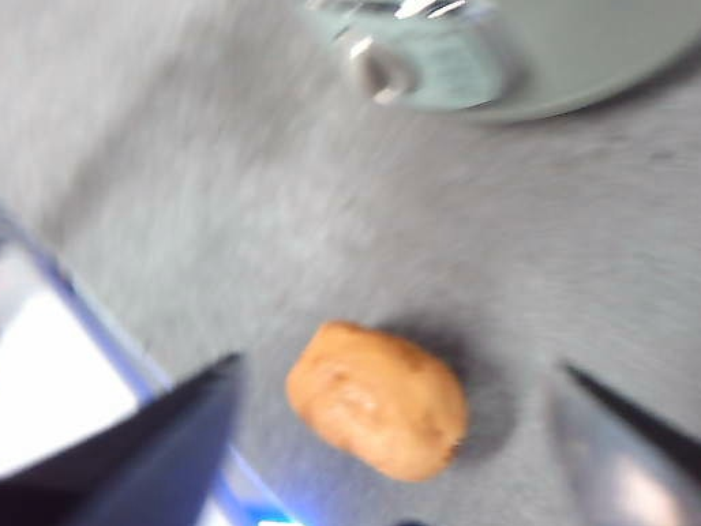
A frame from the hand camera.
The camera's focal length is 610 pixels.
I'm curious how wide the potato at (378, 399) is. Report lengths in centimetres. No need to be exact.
6 cm or so.
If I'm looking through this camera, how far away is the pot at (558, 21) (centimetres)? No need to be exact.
About 24 cm from the camera.
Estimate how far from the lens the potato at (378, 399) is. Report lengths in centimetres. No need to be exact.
Maybe 27 cm.
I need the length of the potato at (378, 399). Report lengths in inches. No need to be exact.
It's 3 in long.
